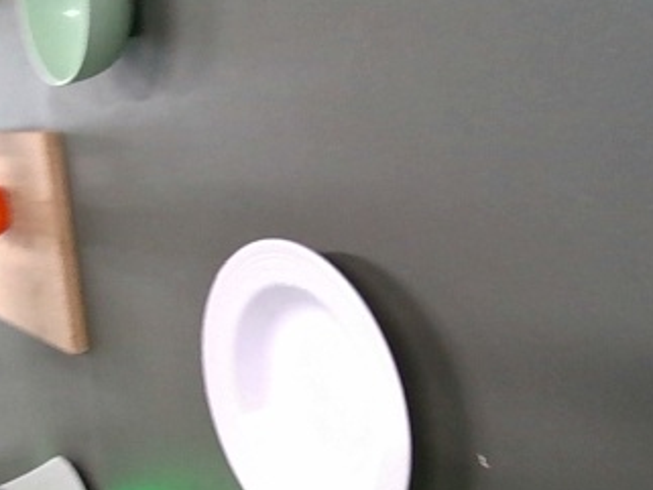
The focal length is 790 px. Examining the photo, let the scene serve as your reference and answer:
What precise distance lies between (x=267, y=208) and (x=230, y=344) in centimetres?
10.3

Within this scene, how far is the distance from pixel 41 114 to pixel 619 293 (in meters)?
0.683

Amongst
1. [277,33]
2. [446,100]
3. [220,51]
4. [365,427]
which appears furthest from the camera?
[220,51]

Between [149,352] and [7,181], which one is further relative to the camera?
[7,181]

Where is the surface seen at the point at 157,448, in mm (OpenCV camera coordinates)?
(-168, 203, 769)

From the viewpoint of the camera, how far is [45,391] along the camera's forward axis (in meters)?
1.003

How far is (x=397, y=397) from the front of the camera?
44.7 centimetres

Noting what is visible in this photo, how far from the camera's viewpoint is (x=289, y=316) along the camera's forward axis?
0.537 metres

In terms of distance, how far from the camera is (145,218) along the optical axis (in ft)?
2.345

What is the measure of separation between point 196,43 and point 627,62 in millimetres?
352

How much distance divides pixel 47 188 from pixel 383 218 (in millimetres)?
500

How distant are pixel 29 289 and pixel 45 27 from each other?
35.6cm

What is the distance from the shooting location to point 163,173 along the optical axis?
0.675 metres

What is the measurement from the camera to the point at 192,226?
0.652m

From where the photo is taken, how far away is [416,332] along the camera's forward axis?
46.6 centimetres

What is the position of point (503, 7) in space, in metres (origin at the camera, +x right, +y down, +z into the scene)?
(0.085, -0.113, 0.391)

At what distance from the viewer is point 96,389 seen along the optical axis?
2.844 ft

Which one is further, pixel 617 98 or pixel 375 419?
pixel 375 419

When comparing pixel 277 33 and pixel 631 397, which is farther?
pixel 277 33

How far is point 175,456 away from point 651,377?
0.512 meters

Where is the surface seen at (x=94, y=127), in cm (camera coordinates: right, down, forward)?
(-21.8, -10.9, 76.3)

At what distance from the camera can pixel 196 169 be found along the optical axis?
63.3 cm

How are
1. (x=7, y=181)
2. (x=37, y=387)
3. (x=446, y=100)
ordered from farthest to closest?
1. (x=37, y=387)
2. (x=7, y=181)
3. (x=446, y=100)
